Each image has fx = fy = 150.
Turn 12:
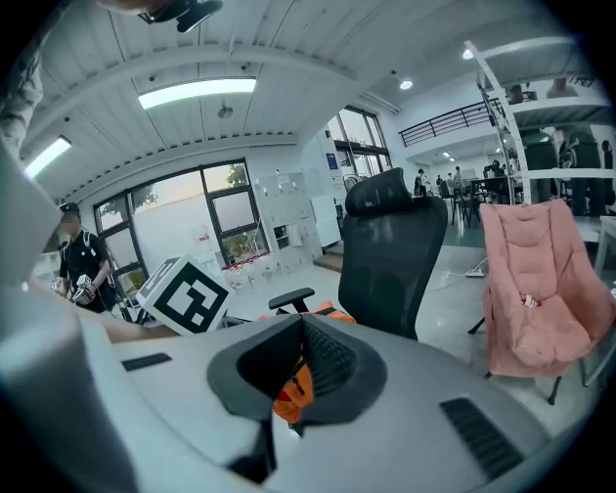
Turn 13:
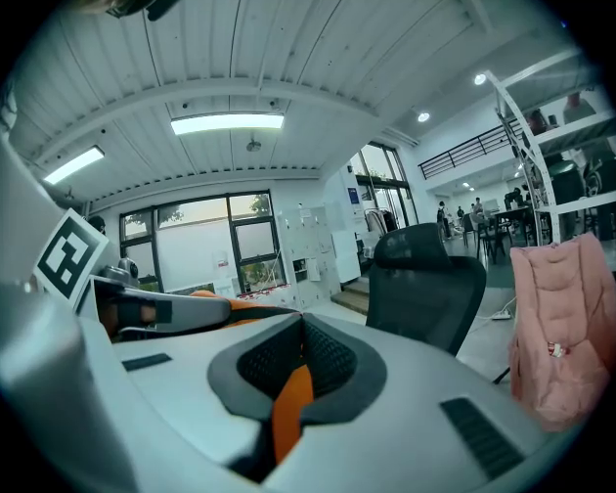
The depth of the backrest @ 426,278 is 0.4 m.
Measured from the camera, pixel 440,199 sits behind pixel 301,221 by 1.5 m.
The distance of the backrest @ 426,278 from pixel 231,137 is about 2.7 m.
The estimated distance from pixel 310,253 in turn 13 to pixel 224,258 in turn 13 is 1.5 m.
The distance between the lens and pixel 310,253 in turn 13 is 2.7 m.
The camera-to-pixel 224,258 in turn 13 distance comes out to 2.3 m.
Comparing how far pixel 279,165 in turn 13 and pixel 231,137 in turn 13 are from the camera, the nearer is pixel 231,137 in turn 13.
